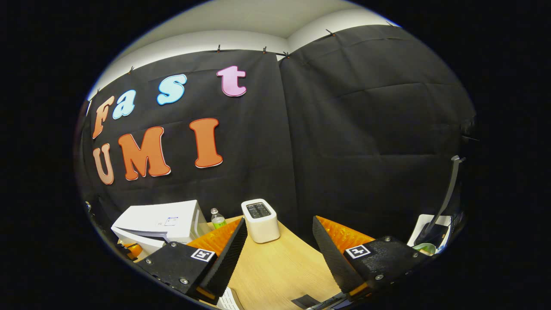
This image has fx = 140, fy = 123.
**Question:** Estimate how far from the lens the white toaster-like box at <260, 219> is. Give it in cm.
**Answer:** Around 45.5 centimetres.

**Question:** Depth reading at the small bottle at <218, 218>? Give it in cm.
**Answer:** About 48.2 centimetres.

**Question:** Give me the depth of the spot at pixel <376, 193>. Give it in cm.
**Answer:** Estimated at 52.7 centimetres.

